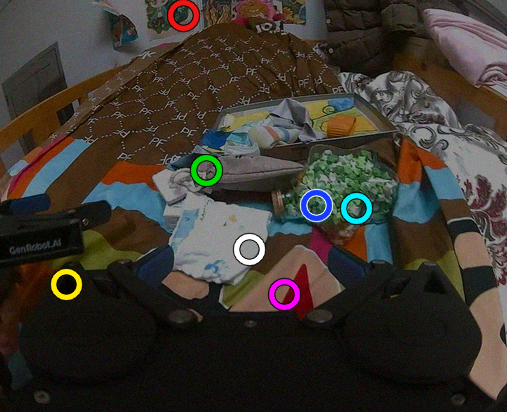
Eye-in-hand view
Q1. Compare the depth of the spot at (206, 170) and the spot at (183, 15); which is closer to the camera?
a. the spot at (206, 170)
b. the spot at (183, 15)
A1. a

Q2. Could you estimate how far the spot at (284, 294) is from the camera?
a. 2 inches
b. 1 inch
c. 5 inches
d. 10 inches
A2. d

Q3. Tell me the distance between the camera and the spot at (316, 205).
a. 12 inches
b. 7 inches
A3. a

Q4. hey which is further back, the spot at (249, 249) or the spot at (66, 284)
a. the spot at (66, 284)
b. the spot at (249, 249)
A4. b

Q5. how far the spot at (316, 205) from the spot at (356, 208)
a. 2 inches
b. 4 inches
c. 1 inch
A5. a

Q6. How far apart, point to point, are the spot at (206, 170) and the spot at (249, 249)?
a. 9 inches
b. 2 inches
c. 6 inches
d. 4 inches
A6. c

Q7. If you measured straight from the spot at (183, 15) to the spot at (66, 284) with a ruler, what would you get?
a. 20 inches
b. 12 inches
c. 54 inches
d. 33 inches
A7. c

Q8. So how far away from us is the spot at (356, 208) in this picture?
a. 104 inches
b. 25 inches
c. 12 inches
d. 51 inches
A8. c

